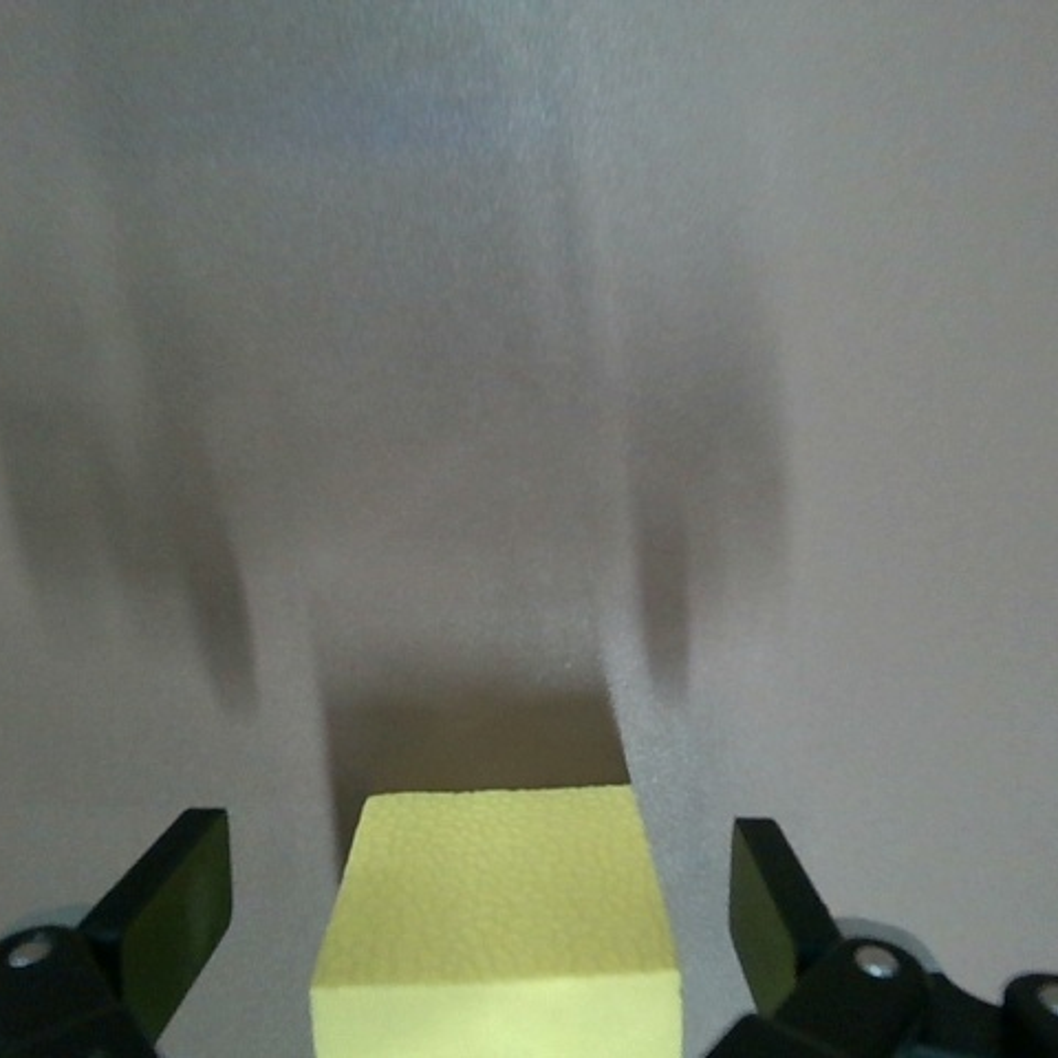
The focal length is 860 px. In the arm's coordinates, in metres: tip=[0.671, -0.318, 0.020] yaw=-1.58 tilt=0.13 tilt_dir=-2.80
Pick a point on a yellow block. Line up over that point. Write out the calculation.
Yellow block: at (501, 931)
Spot straight below the gripper: (482, 861)
Offset right in the image ≈ 0.004 m
Offset up in the image ≈ -0.001 m
Image right, in the arm's axes = (cos(yaw), sin(yaw)) = (cos(-1.58), sin(-1.58)) = (-0.009, -1.000)
Image up, in the arm's axes = (-sin(yaw), cos(yaw)) = (1.000, -0.009)
Move = offset right · image right + offset up · image up = 0.004 · (-0.009, -1.000) + (-0.001) · (1.000, -0.009) = (-0.001, -0.004) m
New position = tip + move = (0.671, -0.318) + (-0.001, -0.004) = (0.670, -0.322) m
Length of the move = √((-0.001)² + (-0.004)²) = 0.004 m
Already lined up (within 0.02 m)? 0.004 < 0.02, so yes
